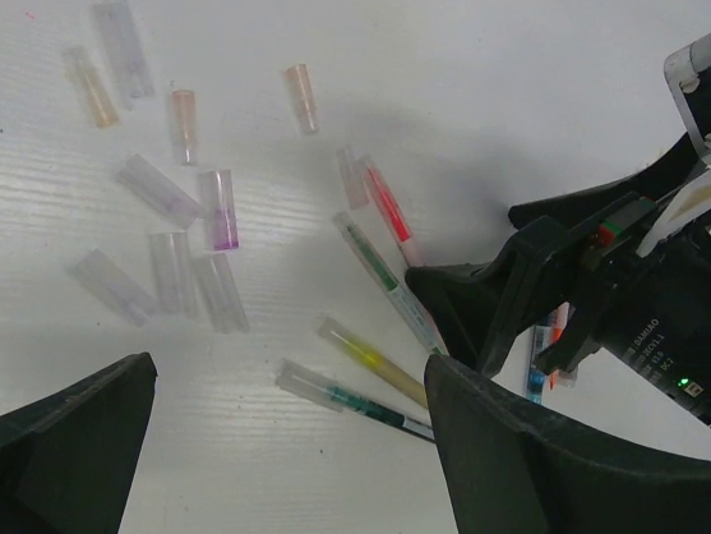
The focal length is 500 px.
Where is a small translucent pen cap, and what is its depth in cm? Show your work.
Location: (298, 79)
Endpoints: (294, 66), (311, 133)
Apparent size = √((311 − 294)² + (133 − 66)²) = 69 px
Real size ≈ 3.4 cm
Distance = focal length × real size ÷ apparent size = 500 × 3.4 ÷ 69 = 24.6 cm
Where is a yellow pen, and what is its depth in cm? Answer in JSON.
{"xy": [332, 331], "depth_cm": 28.2}
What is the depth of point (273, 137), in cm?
25.6
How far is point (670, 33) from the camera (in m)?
0.364
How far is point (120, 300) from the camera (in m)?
0.236
